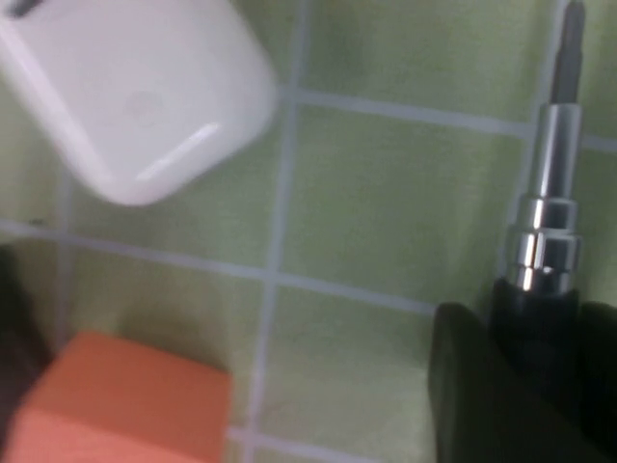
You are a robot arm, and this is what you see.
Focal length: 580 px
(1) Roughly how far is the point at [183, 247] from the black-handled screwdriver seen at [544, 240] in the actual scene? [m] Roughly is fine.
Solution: My estimate is 0.07 m.
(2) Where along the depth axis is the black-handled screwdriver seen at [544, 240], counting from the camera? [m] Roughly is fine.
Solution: It's about 0.11 m away.
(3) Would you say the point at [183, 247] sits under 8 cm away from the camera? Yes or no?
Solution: No
